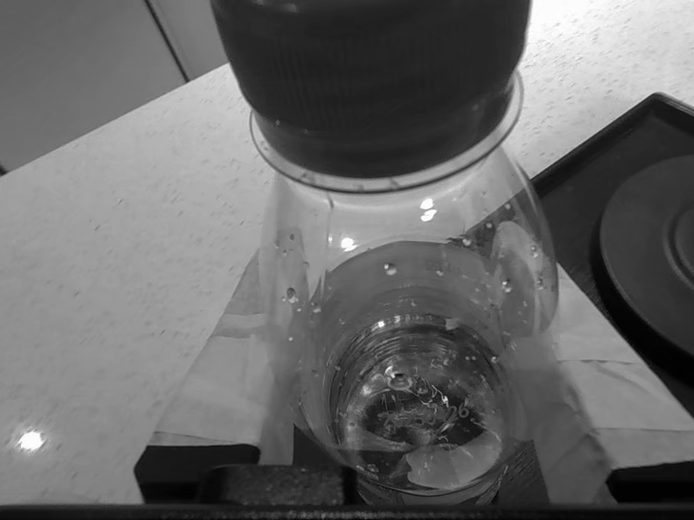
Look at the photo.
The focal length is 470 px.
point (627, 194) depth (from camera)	0.3 metres
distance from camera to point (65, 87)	1.4 metres
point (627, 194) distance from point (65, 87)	1.6 metres
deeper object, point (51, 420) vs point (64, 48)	point (64, 48)
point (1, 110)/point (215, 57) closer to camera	point (1, 110)
